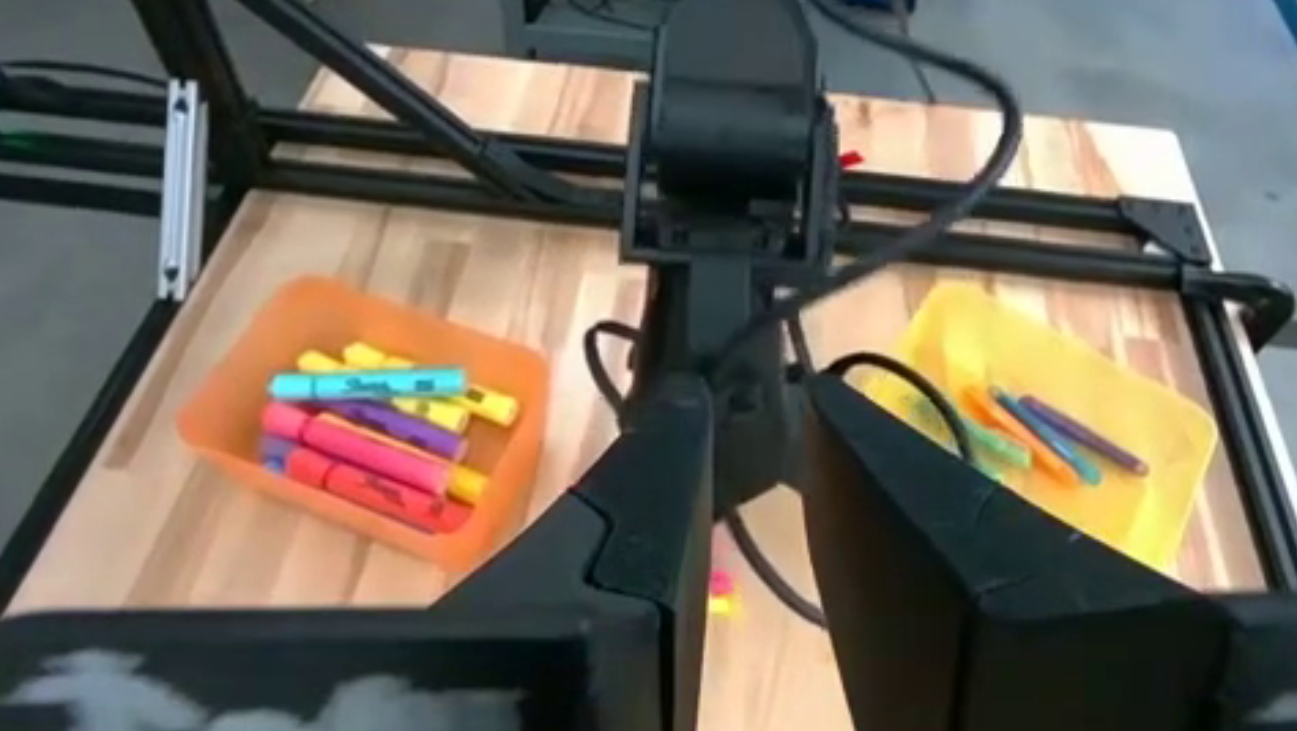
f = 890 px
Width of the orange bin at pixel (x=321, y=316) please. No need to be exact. 14 cm
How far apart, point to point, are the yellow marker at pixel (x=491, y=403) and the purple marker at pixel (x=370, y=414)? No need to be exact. 7 cm
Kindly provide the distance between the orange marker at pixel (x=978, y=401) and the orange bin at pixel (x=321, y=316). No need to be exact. 44 cm
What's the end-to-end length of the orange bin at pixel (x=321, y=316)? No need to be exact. 20 cm
